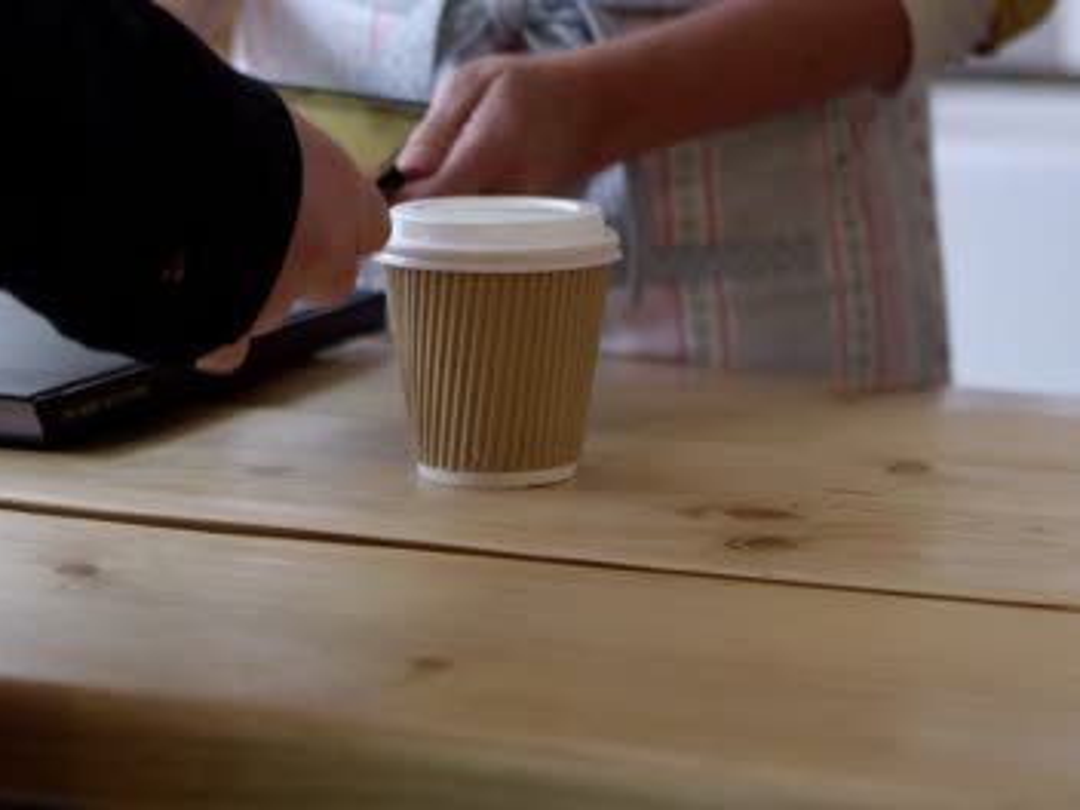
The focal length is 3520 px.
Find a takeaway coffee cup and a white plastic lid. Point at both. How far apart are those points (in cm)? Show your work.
Takeaway coffee cup: pixel (498, 332), depth ≈ 136.9 cm
White plastic lid: pixel (501, 234), depth ≈ 135.6 cm
Difference in the image plane ≈ 3.8 cm
Depth difference = 136.9 - 135.6 = 1.3 cm
Straight-line distance = √(difference in the image plane² + depth difference²) = √(3.8² + 1.3²) = 4.0 cm
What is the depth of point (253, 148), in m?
1.185
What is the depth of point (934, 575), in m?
1.256
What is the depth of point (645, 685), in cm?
113.5
